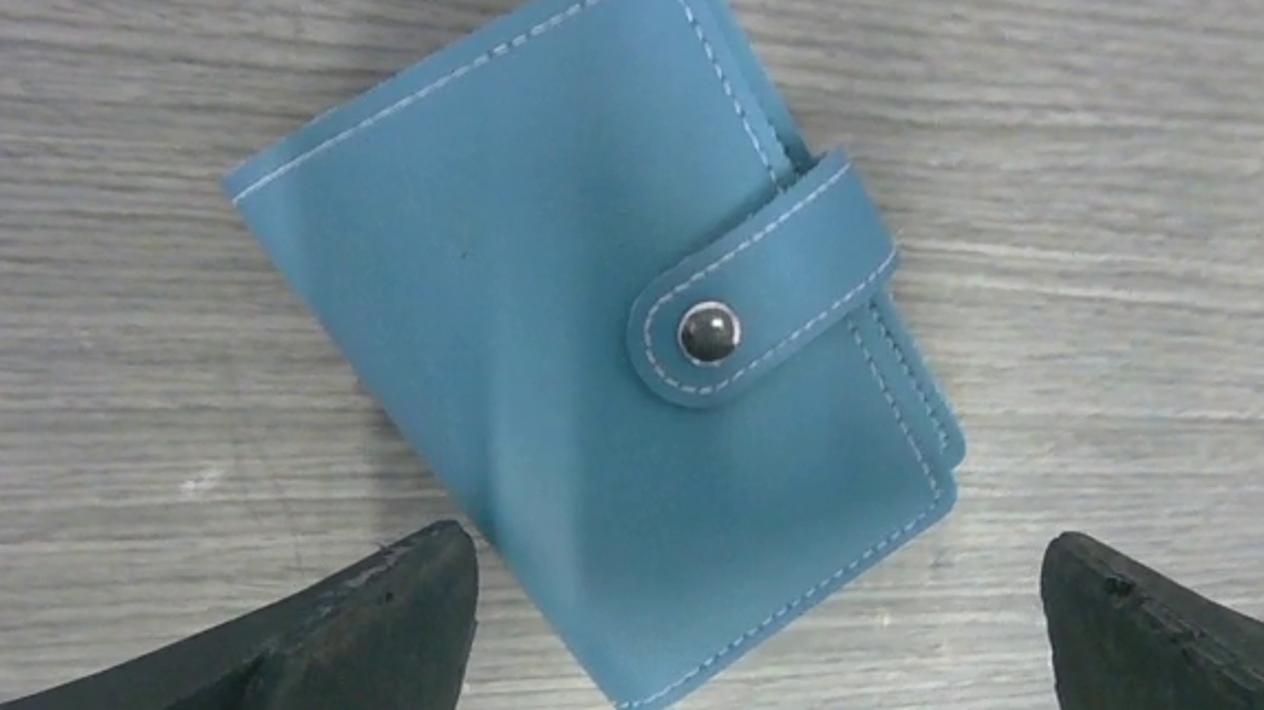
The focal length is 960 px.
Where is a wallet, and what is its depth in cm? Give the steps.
Location: (581, 256)
Edges: (446, 48), (828, 593)
Span in pixels = sqrt((828 - 446)^2 + (593 - 48)^2) = 666 px
Actual span: about 10.2 cm
Distance from the camera = focal length * actual span / span in pixels = 960 * 10.2 / 666 = 14.7 cm
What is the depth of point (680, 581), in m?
0.155
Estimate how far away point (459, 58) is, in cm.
12.9
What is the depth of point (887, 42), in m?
0.160
